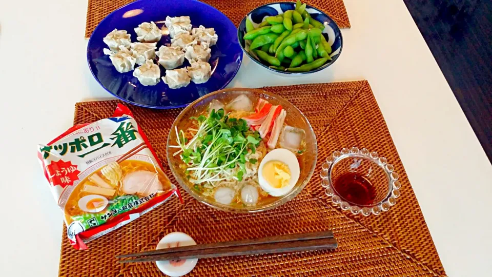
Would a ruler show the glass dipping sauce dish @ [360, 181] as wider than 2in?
yes
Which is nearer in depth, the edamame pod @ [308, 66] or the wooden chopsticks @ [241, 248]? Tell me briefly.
Pretty sure it's the wooden chopsticks.
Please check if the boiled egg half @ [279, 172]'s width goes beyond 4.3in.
no
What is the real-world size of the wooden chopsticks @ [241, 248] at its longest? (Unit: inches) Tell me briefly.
8.9in, roughly.
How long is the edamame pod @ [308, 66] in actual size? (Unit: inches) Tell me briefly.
That's around 2.1in.
